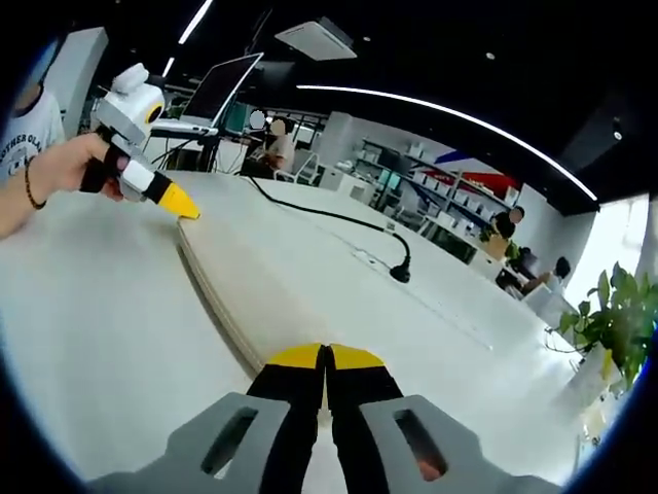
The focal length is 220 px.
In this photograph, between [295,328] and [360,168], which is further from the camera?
[360,168]

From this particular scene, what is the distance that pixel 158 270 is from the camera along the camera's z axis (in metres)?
0.155

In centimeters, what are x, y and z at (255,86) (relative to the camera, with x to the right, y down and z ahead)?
(-57.7, -130.7, 135.6)

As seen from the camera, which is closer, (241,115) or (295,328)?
(295,328)

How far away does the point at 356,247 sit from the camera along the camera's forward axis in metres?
0.408

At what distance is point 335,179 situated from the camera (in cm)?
319.2

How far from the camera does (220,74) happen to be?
45.5 centimetres

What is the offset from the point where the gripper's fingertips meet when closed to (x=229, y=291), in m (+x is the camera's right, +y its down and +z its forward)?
(-0.081, -0.022, 0.018)

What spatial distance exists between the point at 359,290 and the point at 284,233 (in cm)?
15.3

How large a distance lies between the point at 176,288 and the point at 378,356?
0.612 ft

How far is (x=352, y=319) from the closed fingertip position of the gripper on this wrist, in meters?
0.087

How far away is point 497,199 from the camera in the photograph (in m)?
3.366

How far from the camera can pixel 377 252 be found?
435mm

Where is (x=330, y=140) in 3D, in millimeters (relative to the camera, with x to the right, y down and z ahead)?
(113, -2631, 4937)

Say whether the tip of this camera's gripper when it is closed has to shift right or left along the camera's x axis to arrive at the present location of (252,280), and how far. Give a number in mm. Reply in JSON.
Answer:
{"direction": "left", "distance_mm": 71}

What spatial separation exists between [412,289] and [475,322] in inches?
5.64

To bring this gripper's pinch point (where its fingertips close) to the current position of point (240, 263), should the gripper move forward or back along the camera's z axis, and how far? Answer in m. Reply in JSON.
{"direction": "forward", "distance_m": 0.051}

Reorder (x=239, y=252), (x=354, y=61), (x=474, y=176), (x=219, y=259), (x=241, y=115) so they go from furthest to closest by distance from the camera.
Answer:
(x=474, y=176)
(x=354, y=61)
(x=241, y=115)
(x=239, y=252)
(x=219, y=259)

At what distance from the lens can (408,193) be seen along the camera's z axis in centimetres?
454.6

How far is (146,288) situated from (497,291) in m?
0.900

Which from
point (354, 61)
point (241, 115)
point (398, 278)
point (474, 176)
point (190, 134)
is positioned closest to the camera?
point (398, 278)

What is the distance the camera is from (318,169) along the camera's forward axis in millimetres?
3541

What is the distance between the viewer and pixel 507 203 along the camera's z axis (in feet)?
10.612

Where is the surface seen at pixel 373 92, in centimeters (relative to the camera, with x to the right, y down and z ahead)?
(89.5, -289.5, 325.1)

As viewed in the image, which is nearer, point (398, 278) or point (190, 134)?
point (398, 278)

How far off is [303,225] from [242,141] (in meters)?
1.748

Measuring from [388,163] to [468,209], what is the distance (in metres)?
1.986
